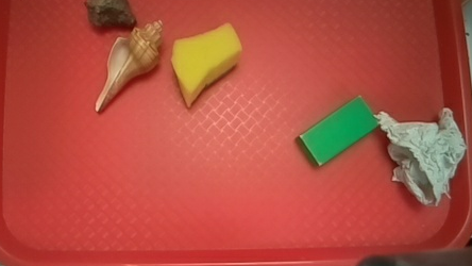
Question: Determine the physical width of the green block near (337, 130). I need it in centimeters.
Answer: 3.1 cm

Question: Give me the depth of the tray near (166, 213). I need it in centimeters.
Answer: 29.4 cm

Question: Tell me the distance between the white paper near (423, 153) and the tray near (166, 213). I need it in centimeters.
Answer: 21.6 cm

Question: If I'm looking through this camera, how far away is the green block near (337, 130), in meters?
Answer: 0.292 m

